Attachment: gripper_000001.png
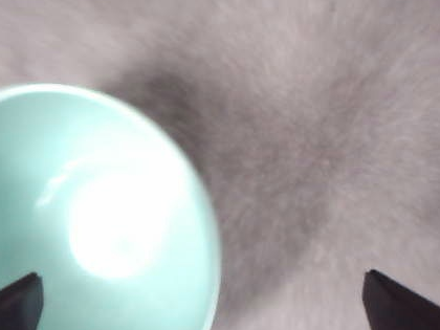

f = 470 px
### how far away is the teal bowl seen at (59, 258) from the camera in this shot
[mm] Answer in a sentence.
The teal bowl seen at (59, 258) has a depth from the camera of 204 millimetres.

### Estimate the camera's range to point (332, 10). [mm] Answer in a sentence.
The camera depth at point (332, 10) is 187 millimetres.

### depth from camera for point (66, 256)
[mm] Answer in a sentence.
Point (66, 256) appears at a camera distance of 206 millimetres.

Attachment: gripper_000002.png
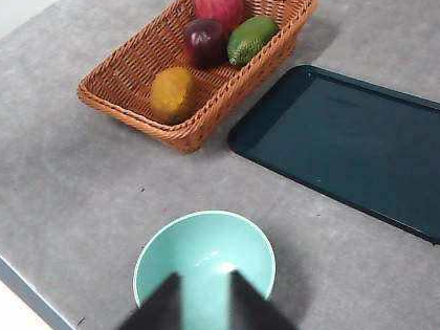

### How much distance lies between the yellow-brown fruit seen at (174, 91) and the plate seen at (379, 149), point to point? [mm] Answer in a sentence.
The vector from the yellow-brown fruit seen at (174, 91) to the plate seen at (379, 149) has a length of 235 millimetres.

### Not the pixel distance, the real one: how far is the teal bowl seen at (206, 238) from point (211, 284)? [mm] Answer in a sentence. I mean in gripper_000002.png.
The Euclidean distance from the teal bowl seen at (206, 238) to point (211, 284) measures 43 millimetres.

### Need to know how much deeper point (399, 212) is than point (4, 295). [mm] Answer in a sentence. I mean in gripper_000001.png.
From the camera, point (399, 212) is more distant than point (4, 295) by 80 millimetres.

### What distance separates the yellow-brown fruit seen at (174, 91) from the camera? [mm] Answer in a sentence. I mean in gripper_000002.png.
The yellow-brown fruit seen at (174, 91) appears at a camera distance of 550 millimetres.

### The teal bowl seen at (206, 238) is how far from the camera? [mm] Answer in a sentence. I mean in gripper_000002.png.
The teal bowl seen at (206, 238) lies at roughly 437 millimetres from the camera.

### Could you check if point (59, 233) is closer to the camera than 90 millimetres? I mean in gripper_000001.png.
No

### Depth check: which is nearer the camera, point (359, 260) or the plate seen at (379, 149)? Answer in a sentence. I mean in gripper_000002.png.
Measured from the camera, the closer of point (359, 260) and the plate seen at (379, 149) is point (359, 260).

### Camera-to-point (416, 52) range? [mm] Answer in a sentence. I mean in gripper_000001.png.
Judging by eye, point (416, 52) is 181 millimetres from the camera.

